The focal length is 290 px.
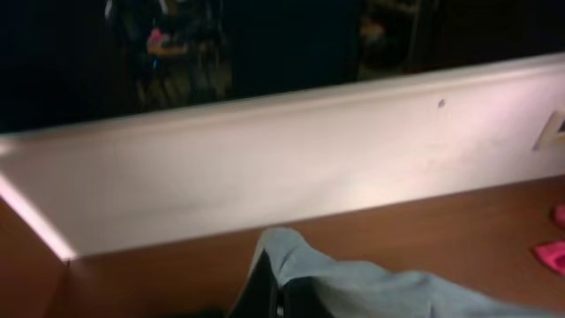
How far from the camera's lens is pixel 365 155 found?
0.755 meters

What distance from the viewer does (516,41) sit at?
2.304 feet

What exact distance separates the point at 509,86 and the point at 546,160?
14.18 inches

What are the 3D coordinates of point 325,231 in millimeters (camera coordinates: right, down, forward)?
(119, 208, 826)

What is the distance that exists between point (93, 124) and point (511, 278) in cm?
102.2

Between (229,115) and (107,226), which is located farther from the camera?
(107,226)

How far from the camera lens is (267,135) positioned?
67.6 cm

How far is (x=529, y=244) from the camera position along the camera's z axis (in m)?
0.739

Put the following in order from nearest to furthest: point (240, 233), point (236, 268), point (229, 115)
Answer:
point (229, 115), point (236, 268), point (240, 233)

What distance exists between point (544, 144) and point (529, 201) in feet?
0.572

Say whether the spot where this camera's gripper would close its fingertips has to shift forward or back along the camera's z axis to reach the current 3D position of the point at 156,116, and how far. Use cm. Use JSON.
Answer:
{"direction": "forward", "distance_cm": 53.0}

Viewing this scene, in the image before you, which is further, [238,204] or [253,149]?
[238,204]

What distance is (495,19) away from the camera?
687mm

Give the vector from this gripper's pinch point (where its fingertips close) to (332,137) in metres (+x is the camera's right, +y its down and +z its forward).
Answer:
(0.120, -0.088, 0.611)

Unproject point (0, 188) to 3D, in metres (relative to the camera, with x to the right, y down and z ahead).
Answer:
(-0.656, 0.067, 0.657)

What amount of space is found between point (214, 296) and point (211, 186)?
26.9 cm

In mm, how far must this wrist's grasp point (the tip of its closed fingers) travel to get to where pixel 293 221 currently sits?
787

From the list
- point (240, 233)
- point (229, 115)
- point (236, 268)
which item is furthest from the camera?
point (240, 233)

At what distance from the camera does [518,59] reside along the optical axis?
704mm

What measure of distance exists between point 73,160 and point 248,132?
1.310ft

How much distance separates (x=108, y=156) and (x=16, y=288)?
0.370m

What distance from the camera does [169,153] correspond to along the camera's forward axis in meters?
0.666

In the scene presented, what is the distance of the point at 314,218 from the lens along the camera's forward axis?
869mm

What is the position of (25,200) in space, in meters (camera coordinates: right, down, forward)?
(-0.628, 0.098, 0.688)

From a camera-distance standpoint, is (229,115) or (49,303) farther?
(49,303)

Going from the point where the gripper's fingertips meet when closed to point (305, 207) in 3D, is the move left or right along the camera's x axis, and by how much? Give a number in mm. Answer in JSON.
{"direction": "right", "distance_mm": 62}

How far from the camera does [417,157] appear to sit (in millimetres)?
789
